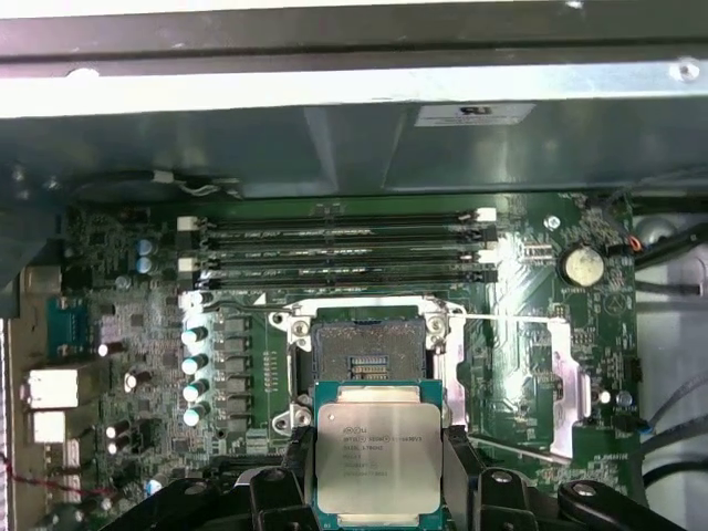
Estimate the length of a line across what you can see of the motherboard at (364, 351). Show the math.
Real size ≈ 30.1 cm
Edges: (31, 371), (635, 336)
Size in the image = √((635 - 31)² + (371 - 336)²) = 605 px
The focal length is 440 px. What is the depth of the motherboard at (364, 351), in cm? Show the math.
Depth = focal length × real size / size in the image = 440 × 30.1 / 605 = 21.9 cm
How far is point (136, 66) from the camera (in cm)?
8.2
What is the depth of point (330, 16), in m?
0.080
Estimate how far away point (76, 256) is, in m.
0.229
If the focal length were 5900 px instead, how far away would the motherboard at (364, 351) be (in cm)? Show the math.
Depth = focal length × real size / size in the image = 5900 × 30.1 / 605 = 293.5 cm
